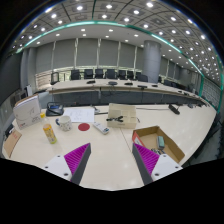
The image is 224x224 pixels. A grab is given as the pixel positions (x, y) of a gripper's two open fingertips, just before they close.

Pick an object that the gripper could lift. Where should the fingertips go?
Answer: [[39, 121], [46, 115]]

